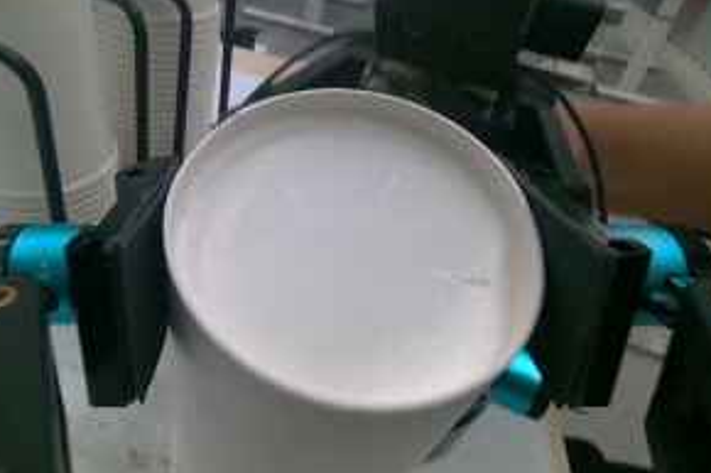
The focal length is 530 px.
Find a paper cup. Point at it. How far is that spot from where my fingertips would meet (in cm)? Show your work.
Where the fingertips would meet: at (329, 223), depth ~ 11.4 cm
Paper cup: at (354, 246), depth ~ 8.0 cm
Ahead = object depth - fingertip depth = 8.0 - 11.4 = -3.4 cm
Right of the fingertips ~ 0.1 cm
Down from the fingertips ~ 0.1 cm
Total distance = sqrt(ahead**2 + right**2 + down**2) = sqrt((-3.4)**2 + 0.1**2 + 0.1**2) = 3.4 cm
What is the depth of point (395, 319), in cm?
7.3
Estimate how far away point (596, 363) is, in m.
0.076
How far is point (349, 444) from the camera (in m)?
0.071
